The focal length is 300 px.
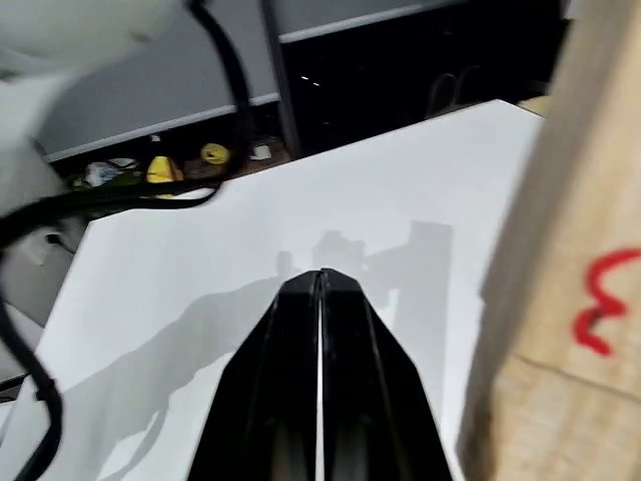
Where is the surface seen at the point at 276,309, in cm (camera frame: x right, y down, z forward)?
(-1.1, 1.3, 7.6)

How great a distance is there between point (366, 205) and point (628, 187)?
32.4 cm

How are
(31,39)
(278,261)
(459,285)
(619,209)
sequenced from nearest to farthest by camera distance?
(619,209) < (31,39) < (459,285) < (278,261)

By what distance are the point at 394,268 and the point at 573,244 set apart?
233mm

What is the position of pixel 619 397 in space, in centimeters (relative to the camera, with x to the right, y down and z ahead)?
(7.7, 3.6, 7.6)

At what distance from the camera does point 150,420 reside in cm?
24.4

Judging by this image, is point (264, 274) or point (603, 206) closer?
point (603, 206)

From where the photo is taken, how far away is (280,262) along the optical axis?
344 mm

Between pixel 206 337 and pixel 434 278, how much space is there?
0.225 metres

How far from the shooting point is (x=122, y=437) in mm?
238

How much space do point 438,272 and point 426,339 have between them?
7.6 centimetres

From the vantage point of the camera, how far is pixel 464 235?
324 millimetres

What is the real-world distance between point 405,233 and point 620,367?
0.889ft

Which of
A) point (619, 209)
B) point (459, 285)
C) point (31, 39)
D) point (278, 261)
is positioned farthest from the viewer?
point (278, 261)

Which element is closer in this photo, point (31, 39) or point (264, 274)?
point (31, 39)

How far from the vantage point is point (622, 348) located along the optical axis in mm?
75

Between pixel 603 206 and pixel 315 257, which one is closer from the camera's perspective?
pixel 603 206

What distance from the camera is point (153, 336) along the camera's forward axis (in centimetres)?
30.3

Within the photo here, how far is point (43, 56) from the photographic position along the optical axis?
0.131 meters

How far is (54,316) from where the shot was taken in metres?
0.346

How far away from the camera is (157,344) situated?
0.967 ft

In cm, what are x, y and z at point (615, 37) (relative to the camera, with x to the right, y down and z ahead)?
(6.1, -4.6, 6.0)

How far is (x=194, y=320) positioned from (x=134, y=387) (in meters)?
0.074
